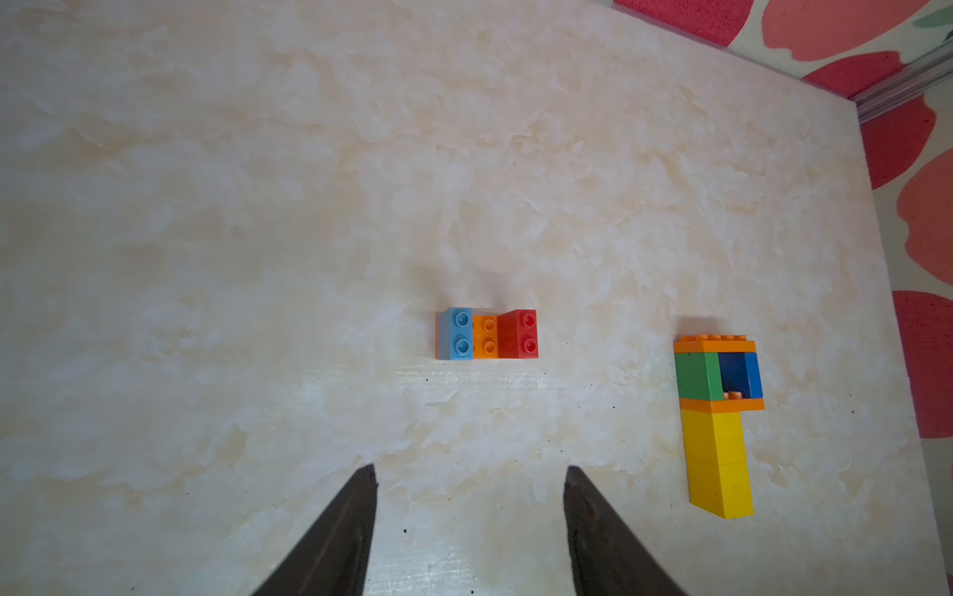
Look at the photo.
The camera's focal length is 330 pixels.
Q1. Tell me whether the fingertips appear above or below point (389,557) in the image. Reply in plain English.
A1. In the image, the fingertips are above point (389,557).

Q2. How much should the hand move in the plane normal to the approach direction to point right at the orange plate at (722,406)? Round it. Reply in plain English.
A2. The alignment correction needed for the orange plate at (722,406) in the end effector's frame is 22 centimeters to the right and 12 centimeters down.

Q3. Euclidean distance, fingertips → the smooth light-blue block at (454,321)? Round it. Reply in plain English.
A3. I'd put it at 13 centimeters.

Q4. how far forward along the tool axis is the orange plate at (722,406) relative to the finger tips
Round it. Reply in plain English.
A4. 15 centimeters or so.

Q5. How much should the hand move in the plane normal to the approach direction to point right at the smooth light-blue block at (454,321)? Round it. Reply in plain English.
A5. Aligning the claw with the smooth light-blue block at (454,321) in the end effector's frame takes 1 centimeter to the left and 3 centimeters down.

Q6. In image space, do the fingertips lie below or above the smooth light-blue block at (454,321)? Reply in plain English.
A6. The fingertips appear below the smooth light-blue block at (454,321) in the photo.

